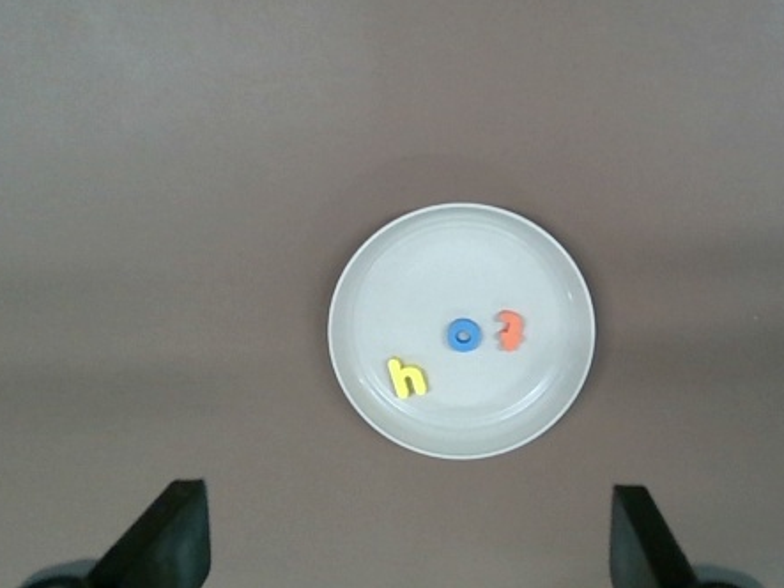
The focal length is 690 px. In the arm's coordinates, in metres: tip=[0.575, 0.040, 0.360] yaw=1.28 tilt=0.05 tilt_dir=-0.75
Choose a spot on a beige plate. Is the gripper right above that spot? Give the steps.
Beige plate: at (457, 257)
Going straight down, the gripper lands at: (452, 252)
Gap right in the picture ≈ 0.003 m
Gap up in the picture ≈ -0.004 m
Picture right, in the arm's axes = (cos(yaw), sin(yaw)) = (cos(1.28), sin(1.28)) = (0.287, 0.958)
Picture up, in the arm's axes = (-sin(yaw), cos(yaw)) = (-0.958, 0.287)
Move = gap right * picture right + gap up * picture up = 0.003 * (0.287, 0.958) + (-0.004) * (-0.958, 0.287) = (0.005, 0.002) m
Target = tip + move = (0.575, 0.040) + (0.005, 0.002) = (0.580, 0.042) m
Distance to move = sqrt(0.005^2 + 0.002^2) = 0.005 m
Lined up (within 0.02 m)? 0.005 < 0.02, so yes
